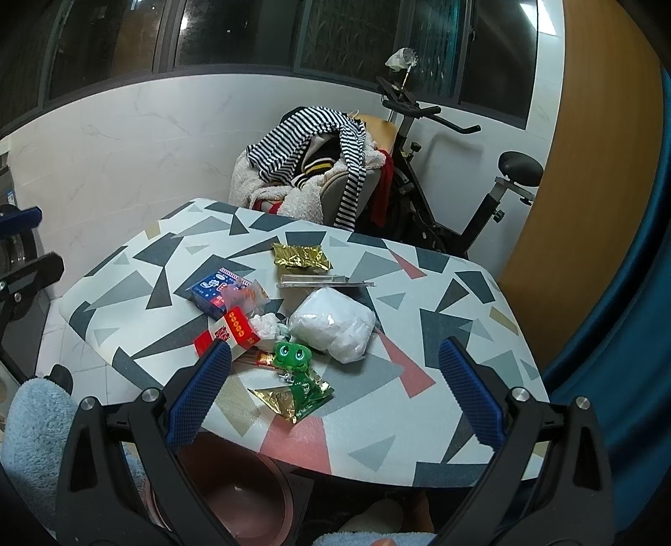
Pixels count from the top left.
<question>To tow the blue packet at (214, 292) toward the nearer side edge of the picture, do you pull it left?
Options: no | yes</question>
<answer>yes</answer>
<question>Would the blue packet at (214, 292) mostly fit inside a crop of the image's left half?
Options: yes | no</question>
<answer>yes</answer>
